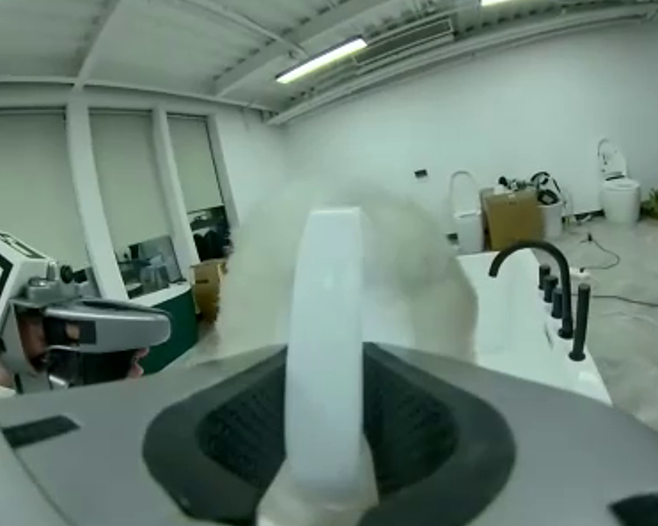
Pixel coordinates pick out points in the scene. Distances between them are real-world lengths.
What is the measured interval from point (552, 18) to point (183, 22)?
4049 mm

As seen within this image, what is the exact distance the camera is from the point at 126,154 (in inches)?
92.49

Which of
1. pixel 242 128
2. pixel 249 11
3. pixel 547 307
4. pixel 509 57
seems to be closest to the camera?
pixel 547 307

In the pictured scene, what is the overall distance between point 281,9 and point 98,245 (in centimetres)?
279.4

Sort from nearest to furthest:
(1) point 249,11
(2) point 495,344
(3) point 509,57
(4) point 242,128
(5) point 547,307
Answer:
(5) point 547,307 → (2) point 495,344 → (1) point 249,11 → (3) point 509,57 → (4) point 242,128

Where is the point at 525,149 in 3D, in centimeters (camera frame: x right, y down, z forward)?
(255.0, -136.2, 275.1)

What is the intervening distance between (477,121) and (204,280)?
3.831m

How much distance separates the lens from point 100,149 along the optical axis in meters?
2.085

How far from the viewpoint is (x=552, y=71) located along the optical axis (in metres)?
2.215

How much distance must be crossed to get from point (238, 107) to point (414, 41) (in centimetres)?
266.3

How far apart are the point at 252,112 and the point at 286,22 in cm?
192.7

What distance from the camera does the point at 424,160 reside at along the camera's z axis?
346.1 centimetres

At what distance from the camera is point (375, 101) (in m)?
3.502

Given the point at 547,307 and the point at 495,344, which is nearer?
the point at 547,307

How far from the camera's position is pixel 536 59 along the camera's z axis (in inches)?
88.62

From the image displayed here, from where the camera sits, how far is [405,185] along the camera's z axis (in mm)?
3747

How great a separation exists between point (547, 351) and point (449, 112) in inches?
136.84

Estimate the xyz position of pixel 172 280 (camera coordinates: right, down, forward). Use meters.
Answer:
(-1.804, 0.253, 2.914)

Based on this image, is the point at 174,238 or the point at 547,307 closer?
the point at 547,307

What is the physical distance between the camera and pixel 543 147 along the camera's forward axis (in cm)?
263.0

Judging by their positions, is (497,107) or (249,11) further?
(497,107)

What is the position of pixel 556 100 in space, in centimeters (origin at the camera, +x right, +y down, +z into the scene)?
(289.3, -192.0, 233.4)

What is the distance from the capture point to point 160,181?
271.8cm
